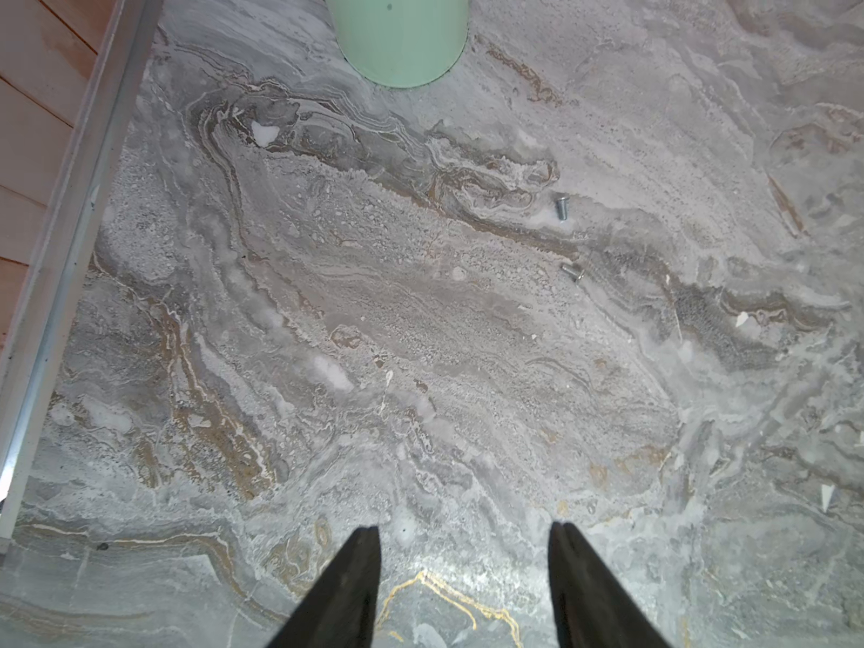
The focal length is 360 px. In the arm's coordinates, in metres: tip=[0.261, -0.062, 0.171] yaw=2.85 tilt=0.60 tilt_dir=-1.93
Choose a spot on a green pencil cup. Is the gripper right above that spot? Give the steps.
Green pencil cup: pixel (403, 39)
Where the gripper would land: (453, 439)
Gap right in the image ≈ -0.035 m
Gap up in the image ≈ 0.251 m
Image right, in the arm's axes = (cos(yaw), sin(yaw)) = (cos(2.85), sin(2.85)) = (-0.958, 0.287)
Image up, in the arm's axes = (-sin(yaw), cos(yaw)) = (-0.287, -0.958)
Move = gap right × image right + gap up × image up = -0.035 × (-0.958, 0.287) + 0.251 × (-0.287, -0.958) = (-0.039, -0.251) m
Target = tip + move = (0.261, -0.062) + (-0.039, -0.251) = (0.222, -0.313) m
Distance to move = √((-0.039)² + (-0.251)²) = 0.254 m
Lined up (within 0.02 m)? 0.254 ≥ 0.02, so no
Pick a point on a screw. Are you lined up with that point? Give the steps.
Screw: pixel (572, 268)
Where the gripper would land: (453, 439)
Gap right in the image ≈ 0.087 m
Gap up in the image ≈ 0.115 m
Image right, in the arm's axes = (cos(yaw), sin(yaw)) = (cos(2.85), sin(2.85)) = (-0.958, 0.287)
Image up, in the arm's axes = (-sin(yaw), cos(yaw)) = (-0.287, -0.958)
Move = gap right × image right + gap up × image up = 0.087 × (-0.958, 0.287) + 0.115 × (-0.287, -0.958) = (-0.116, -0.085) m
Target = tip + move = (0.261, -0.062) + (-0.116, -0.085) = (0.145, -0.147) m
Distance to move = √((-0.116)² + (-0.085)²) = 0.144 m
Lined up (within 0.02 m)? 0.144 ≥ 0.02, so no
